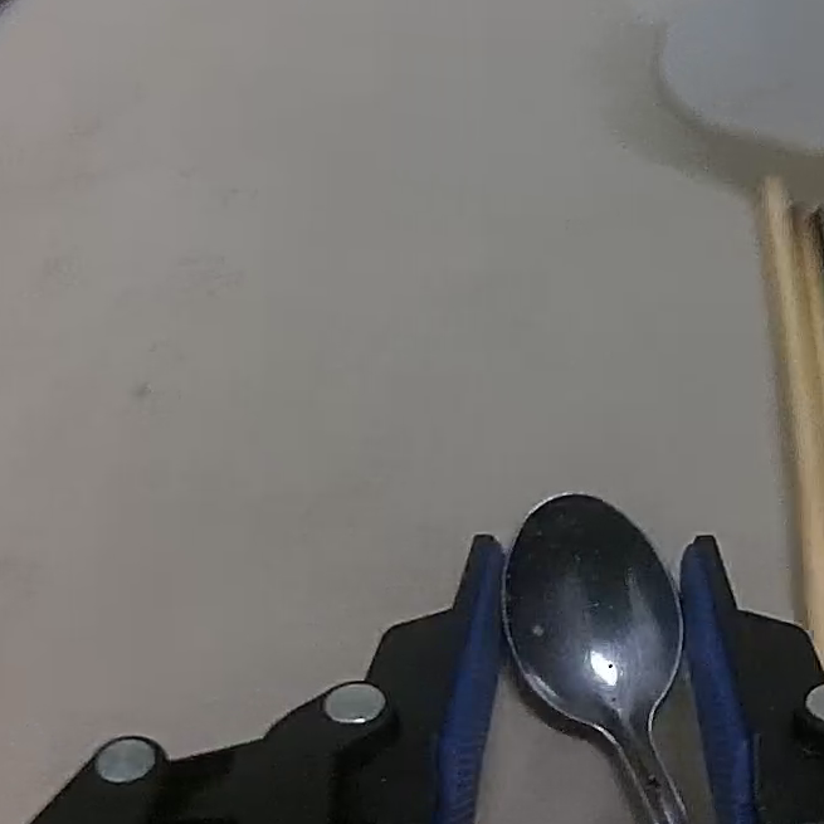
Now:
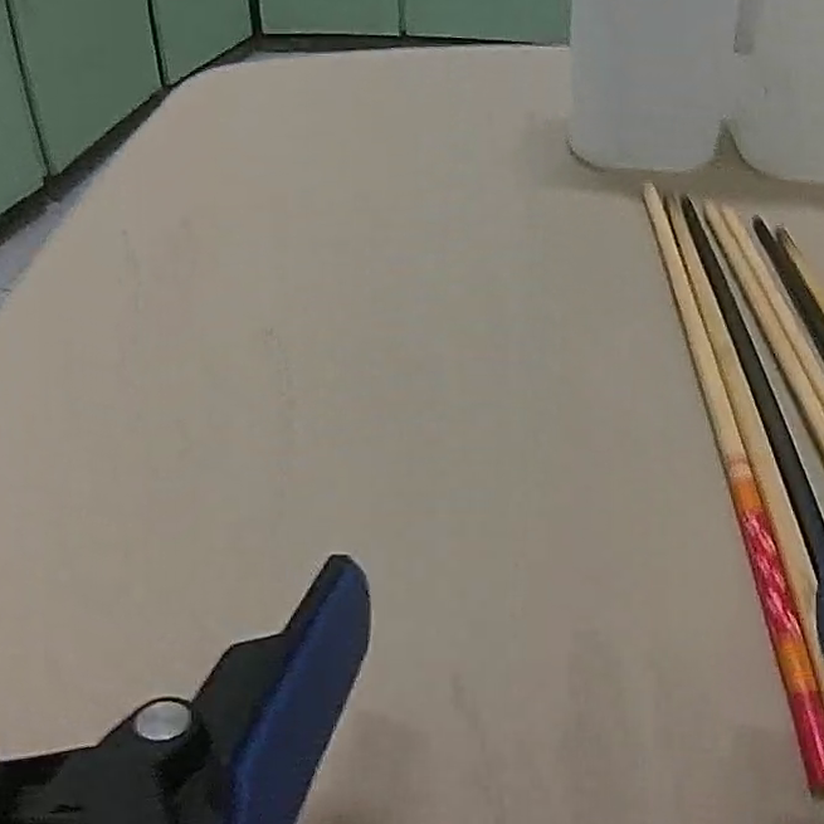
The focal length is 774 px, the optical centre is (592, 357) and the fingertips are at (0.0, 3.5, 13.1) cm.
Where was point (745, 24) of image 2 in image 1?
out of view
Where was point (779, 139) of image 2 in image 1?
out of view
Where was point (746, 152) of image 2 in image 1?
out of view
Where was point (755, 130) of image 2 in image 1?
out of view
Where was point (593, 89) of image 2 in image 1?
[722, 9]
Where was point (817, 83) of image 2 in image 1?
out of view
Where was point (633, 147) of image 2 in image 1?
[754, 104]
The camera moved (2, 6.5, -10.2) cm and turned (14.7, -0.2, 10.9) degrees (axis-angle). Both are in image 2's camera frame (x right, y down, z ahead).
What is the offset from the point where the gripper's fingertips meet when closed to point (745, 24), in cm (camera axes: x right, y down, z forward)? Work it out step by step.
In image 1: out of view, so can't triangulate
Depth by eye ≈ 28.4 cm
Right of the camera ≈ 6.1 cm
Down from the camera ≈ -13.3 cm
From the fingertips = (right, down, depth) - fingertips = (6.1, -13.3, 28.4) - (0.0, 3.5, 13.1) = (6.1, -16.8, 15.3) cm
Between the fingers? no
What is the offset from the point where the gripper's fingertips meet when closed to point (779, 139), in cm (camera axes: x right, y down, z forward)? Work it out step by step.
In image 1: out of view, so can't triangulate
Depth by eye ≈ 32.0 cm
Right of the camera ≈ 8.1 cm
Down from the camera ≈ -9.5 cm
From the fingertips = (right, down, depth) - fingertips = (8.1, -9.5, 32.0) - (0.0, 3.5, 13.1) = (8.1, -13.0, 18.9) cm
Between the fingers? no
